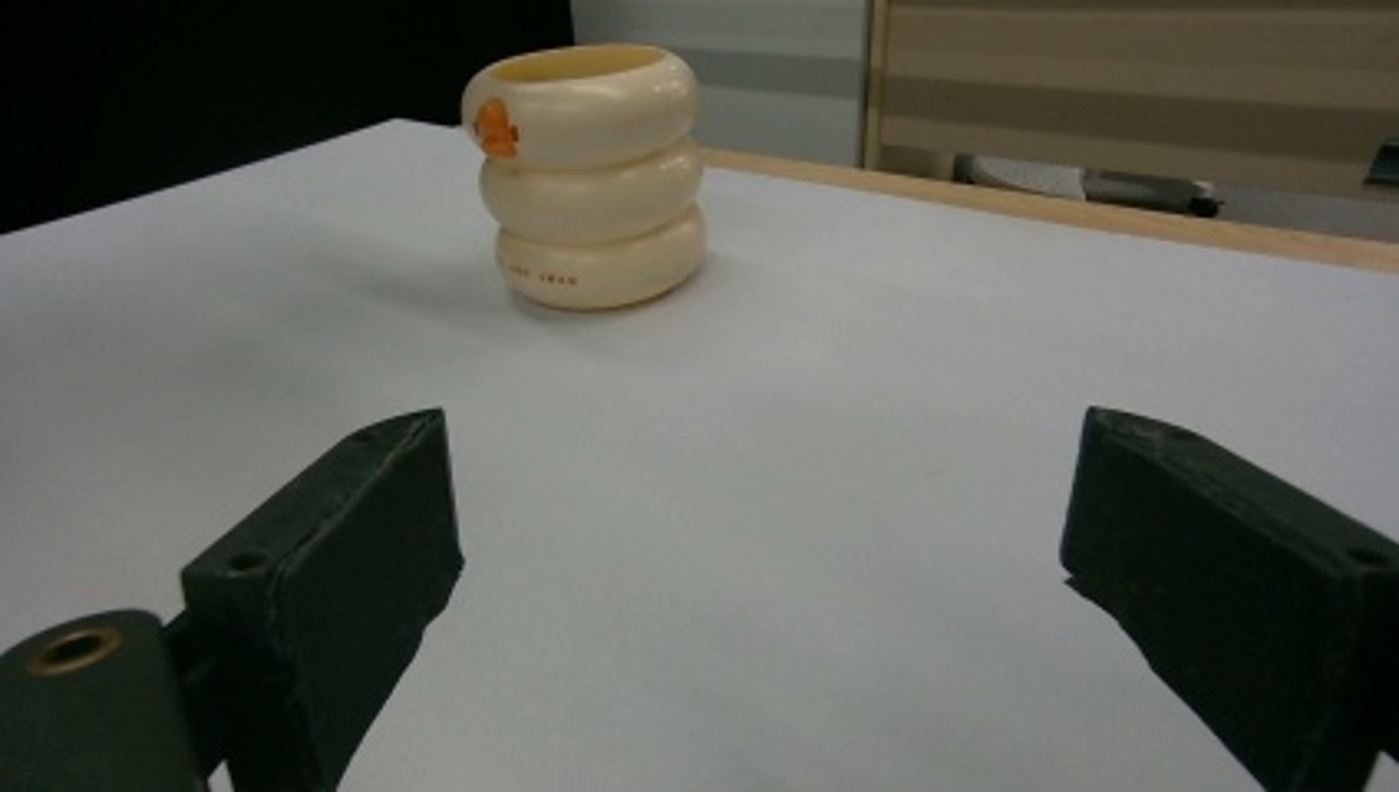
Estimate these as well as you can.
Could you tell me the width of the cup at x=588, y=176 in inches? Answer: 3.8
